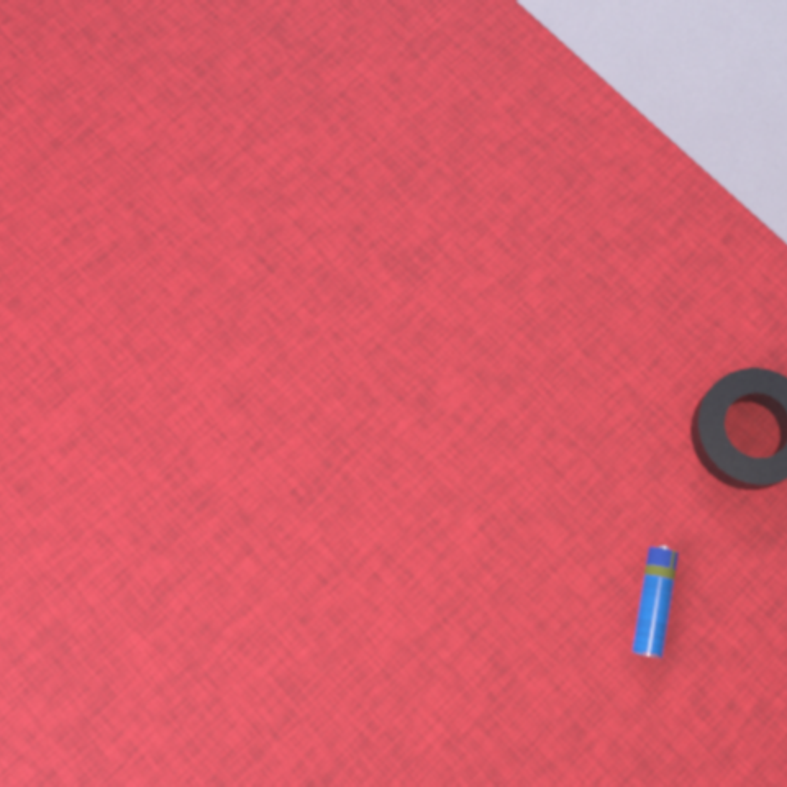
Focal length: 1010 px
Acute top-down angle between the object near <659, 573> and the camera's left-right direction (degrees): 77
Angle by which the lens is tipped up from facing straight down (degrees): 15
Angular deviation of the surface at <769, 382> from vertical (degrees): 90
